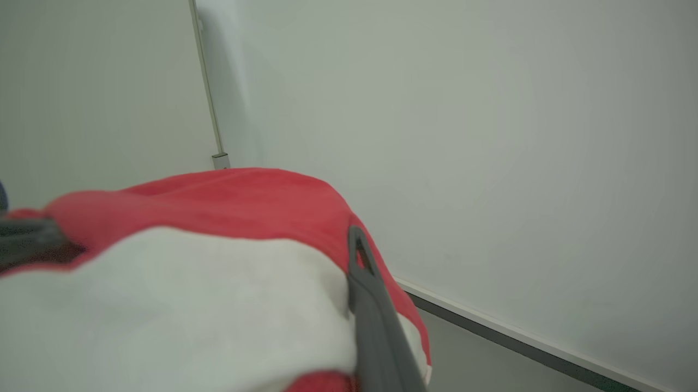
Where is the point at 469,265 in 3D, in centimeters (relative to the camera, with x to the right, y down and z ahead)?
(29.5, 11.9, 64.4)

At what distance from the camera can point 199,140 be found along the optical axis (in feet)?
2.347

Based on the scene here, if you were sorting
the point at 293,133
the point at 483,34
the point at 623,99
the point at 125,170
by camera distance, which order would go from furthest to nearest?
the point at 293,133 → the point at 125,170 → the point at 483,34 → the point at 623,99

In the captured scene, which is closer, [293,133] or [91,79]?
[91,79]

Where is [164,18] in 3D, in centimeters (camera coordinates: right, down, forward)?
(-41.6, -45.4, 57.9)

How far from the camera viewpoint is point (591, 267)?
0.486m

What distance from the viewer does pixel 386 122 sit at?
2.016 feet

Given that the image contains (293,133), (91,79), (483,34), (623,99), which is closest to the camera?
(623,99)

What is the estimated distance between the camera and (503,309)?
63.4 centimetres

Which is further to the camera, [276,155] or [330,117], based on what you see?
[276,155]

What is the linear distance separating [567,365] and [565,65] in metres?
0.613

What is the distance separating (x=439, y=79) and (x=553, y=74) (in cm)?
18.6

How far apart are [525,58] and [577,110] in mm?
118

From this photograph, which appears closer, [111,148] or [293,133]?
[111,148]

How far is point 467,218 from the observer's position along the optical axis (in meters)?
0.597

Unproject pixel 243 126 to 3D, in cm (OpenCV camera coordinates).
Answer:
(-37.7, -32.8, 95.1)

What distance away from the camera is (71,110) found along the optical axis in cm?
49.3

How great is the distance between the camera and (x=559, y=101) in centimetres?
41.8

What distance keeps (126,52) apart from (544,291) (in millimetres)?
1029

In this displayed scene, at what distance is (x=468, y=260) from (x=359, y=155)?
0.379 m

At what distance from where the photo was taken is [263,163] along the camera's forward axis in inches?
38.23

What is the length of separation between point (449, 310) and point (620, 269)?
38.4cm

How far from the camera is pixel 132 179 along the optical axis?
1.984 feet
